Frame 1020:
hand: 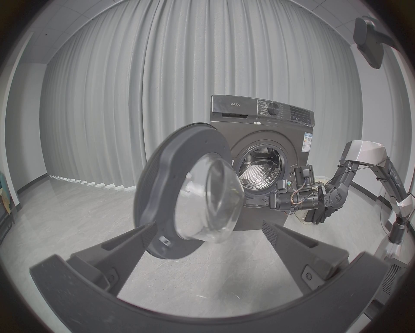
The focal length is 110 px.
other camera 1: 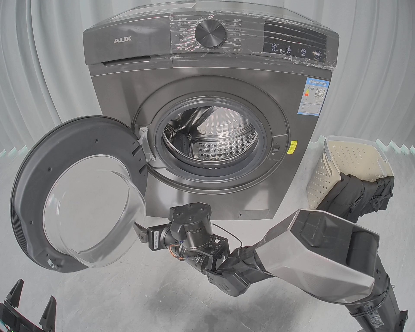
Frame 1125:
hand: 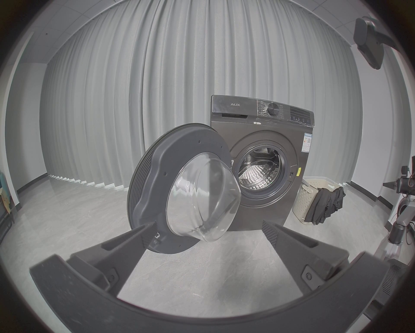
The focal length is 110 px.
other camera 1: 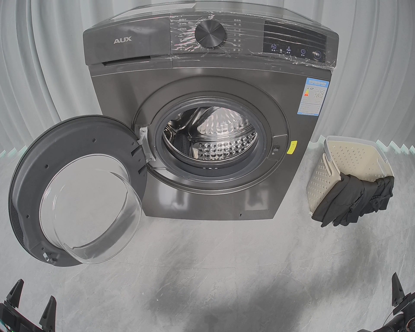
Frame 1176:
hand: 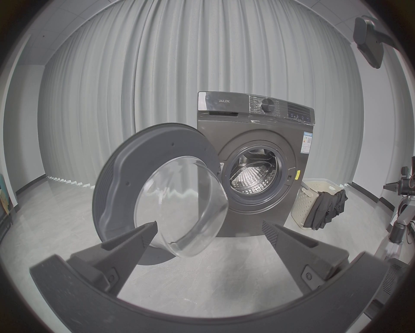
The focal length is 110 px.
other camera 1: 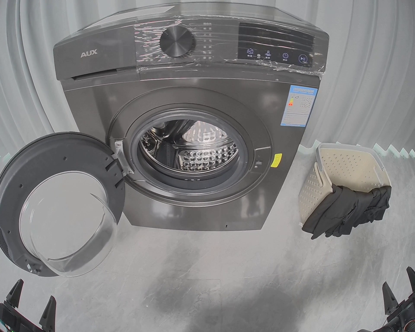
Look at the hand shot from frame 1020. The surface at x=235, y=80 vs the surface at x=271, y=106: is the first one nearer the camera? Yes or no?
No.

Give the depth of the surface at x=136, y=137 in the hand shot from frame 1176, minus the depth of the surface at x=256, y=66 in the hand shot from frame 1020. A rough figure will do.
-61 cm.

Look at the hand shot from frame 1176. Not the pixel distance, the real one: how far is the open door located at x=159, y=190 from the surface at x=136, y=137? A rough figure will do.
12 cm.

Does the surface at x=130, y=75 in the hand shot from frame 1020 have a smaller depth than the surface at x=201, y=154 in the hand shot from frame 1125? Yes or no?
No.

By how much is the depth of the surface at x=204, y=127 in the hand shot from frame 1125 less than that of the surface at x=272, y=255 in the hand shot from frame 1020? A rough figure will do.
20 cm.

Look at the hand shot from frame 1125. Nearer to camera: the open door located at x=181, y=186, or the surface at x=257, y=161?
The open door located at x=181, y=186.

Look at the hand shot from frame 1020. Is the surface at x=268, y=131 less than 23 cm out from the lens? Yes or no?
No.

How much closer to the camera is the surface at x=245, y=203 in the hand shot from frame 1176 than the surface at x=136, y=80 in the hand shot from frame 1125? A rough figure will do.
23 cm.

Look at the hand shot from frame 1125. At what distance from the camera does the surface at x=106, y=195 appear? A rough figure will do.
102 cm.

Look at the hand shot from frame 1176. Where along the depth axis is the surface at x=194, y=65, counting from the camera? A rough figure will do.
76 cm.

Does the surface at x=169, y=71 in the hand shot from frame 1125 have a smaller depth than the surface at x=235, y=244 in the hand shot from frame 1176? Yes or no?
No.

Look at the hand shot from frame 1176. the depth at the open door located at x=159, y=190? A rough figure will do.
24 cm.

